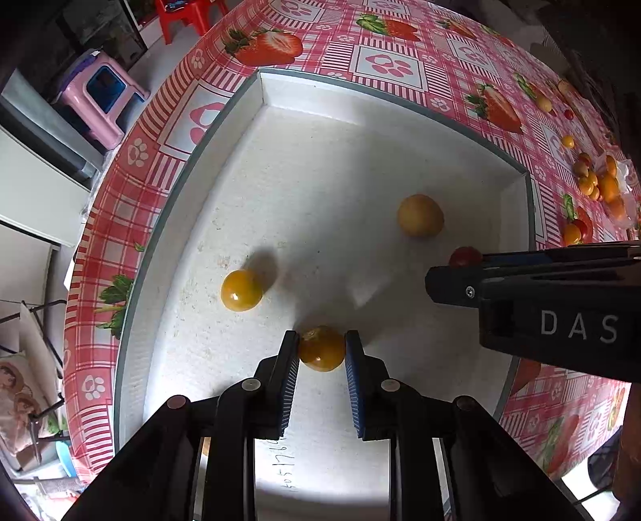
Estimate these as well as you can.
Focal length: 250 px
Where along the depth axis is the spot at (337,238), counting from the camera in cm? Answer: around 14.0 cm
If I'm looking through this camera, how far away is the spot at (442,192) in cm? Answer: around 15.2 cm
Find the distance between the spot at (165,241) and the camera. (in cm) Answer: around 11.5 cm
